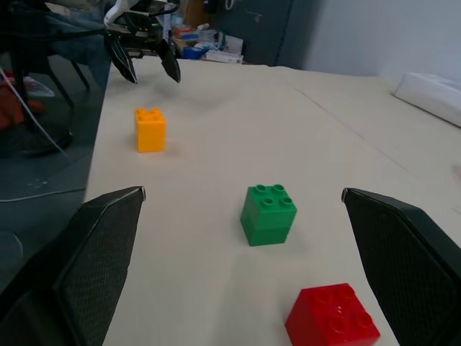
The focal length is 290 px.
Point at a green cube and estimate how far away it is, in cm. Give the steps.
Location: (269, 210)
Edge pixels: (268, 186), (268, 244)
Span in pixels = 244 - 186 = 58 px
Actual span ≈ 4.5 cm
Distance from the camera = focal length * actual span / span in pixels = 290 * 4.5 / 58 = 22.5 cm
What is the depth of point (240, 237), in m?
0.231
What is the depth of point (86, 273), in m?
0.060
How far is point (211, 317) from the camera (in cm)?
17.0
